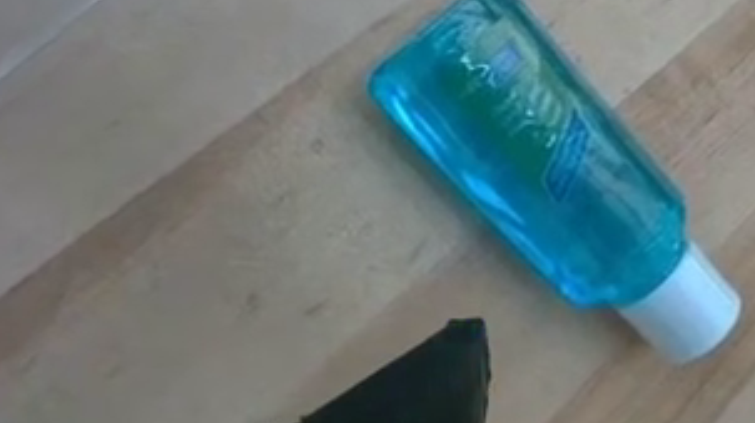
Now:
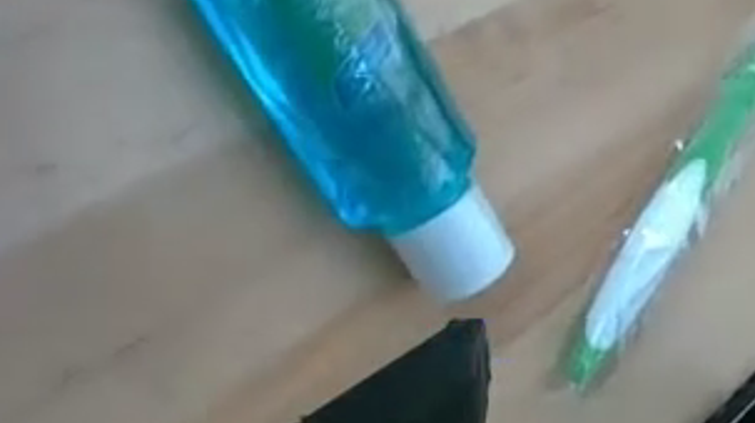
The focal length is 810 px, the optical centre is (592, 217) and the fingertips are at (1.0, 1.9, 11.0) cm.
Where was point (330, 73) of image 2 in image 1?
[539, 173]
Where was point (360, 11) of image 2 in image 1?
[556, 106]
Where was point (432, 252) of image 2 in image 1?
[663, 317]
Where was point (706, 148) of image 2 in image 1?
out of view
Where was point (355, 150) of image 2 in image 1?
[572, 236]
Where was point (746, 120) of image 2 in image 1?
out of view
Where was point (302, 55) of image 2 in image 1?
[511, 161]
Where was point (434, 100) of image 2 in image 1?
[636, 168]
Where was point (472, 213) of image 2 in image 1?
[693, 270]
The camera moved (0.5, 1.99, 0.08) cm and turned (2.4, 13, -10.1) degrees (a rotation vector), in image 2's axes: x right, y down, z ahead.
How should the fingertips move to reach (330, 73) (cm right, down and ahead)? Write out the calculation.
In image 1: (539, 173)
Lens distortion: small
Without the rotation = (539, 173) rotated by (-2.4, -13, 10.1) degrees = (356, 180)
Parallax in y = 180 - 73 = 107 px
Pixels from centre = 180 - 217 = -37 px
Depth = (focal length · move down - pixels from centre · move ahead) / parallax = (810 · 1.99 - (-37) · 0.08) / 107 = (1611.9 - (-2.96)) / 107 = 1614.86 / 107 = 15.1 cm
Right of the camera = (x - centre x) · depth / focal length = (330 - 592) · 15.1 / 810 = -4.9 cm
Down from the camera = (y - centre y) · depth / focal length = (73 - 217) · 15.1 / 810 = -2.7 cm
From the fingertips = (right, down, depth) - fingertips = (-4.9, -2.7, 15.1) - (1.0, 1.9, 11.0) = (-5.9, -4.6, 4.1) cm
If I closed now, would that point be between the fingertips? no
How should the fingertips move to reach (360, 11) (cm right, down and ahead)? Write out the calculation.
In image 1: (556, 106)
Lens distortion: small
Without the rotation = (556, 106) rotated by (-2.4, -13, 10.1) degrees = (386, 116)
Parallax in y = 116 - 11 = 105 px
Pixels from centre = 116 - 217 = -101 px
Depth = (focal length · move down - pixels from centre · move ahead) / parallax = (810 · 1.99 - (-101) · 0.08) / 105 = (1611.9 - (-8.08)) / 105 = 1619.98 / 105 = 15.4 cm
Right of the camera = (x - centre x) · depth / focal length = (360 - 592) · 15.4 / 810 = -4.4 cm
Down from the camera = (y - centre y) · depth / focal length = (11 - 217) · 15.4 / 810 = -3.9 cm
From the fingertips = (right, down, depth) - fingertips = (-4.4, -3.9, 15.4) - (1.0, 1.9, 11.0) = (-5.4, -5.8, 4.4) cm
If I closed now, would that point be between the fingertips? no
